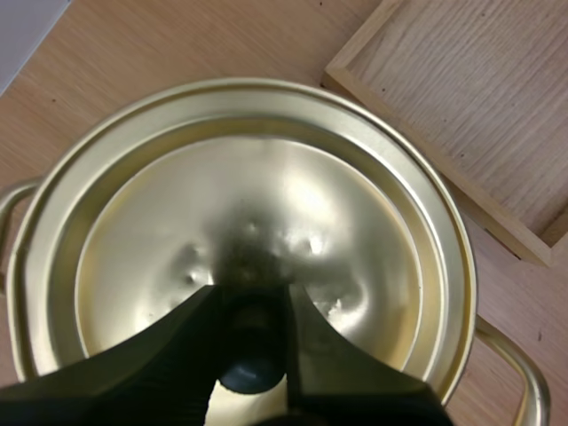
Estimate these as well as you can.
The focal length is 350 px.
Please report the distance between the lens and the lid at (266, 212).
Somewhere near 141 millimeters.

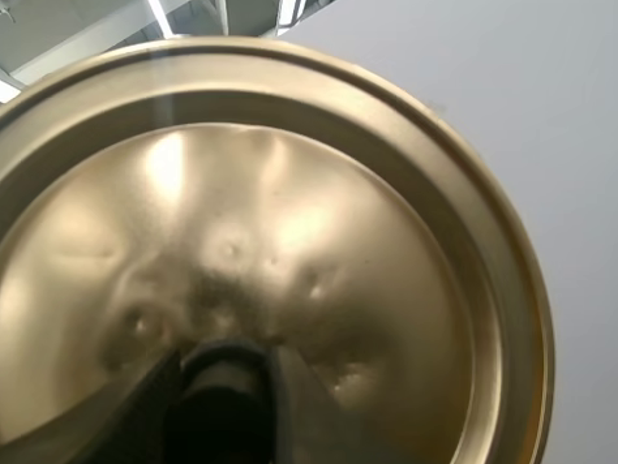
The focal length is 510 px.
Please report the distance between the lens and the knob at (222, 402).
Somewhere near 106 millimeters.

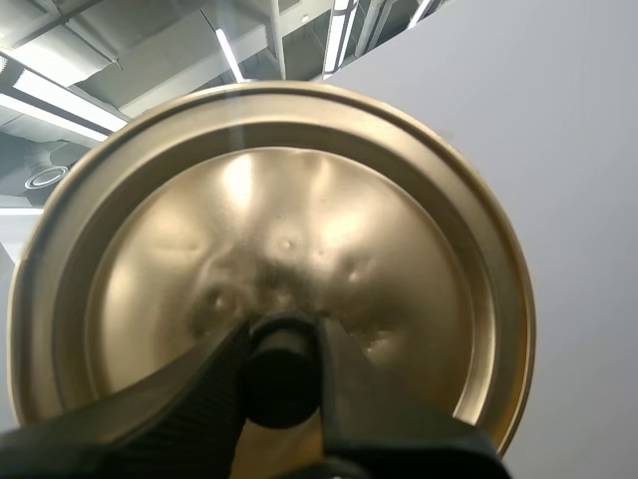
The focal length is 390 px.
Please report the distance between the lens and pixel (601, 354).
Somewhere near 397 millimeters.

